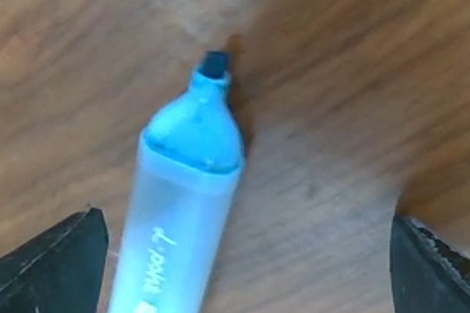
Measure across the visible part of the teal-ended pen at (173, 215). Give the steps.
True size ≈ 2.3 cm
Edges: (129, 207), (224, 225)
Size in the image = √((224 - 129)² + (225 - 207)²) = 97 px
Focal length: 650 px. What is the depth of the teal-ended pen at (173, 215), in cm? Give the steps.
Distance from the camera = focal length · true size / size in the image = 650 · 2.3 / 97 = 15.4 cm
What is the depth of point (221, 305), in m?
0.177
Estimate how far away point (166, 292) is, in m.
0.160
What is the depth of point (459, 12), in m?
0.124
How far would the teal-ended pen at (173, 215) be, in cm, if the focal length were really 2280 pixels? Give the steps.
Distance from the camera = focal length · true size / size in the image = 2280 · 2.3 / 97 = 54.1 cm
